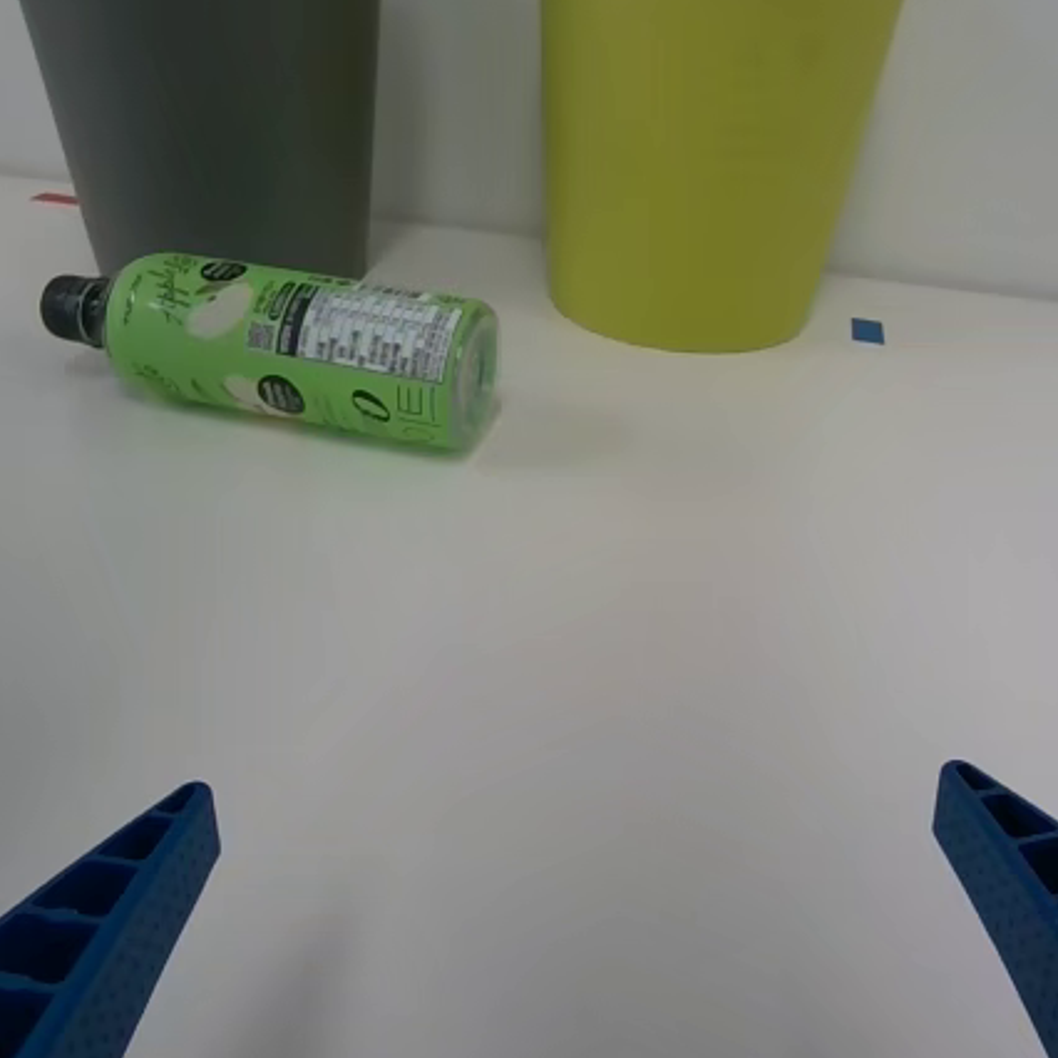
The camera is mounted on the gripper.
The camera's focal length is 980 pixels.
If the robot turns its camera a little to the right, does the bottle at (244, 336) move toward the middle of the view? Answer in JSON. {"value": "no"}
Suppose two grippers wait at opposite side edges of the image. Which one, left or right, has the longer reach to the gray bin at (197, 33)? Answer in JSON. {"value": "right"}
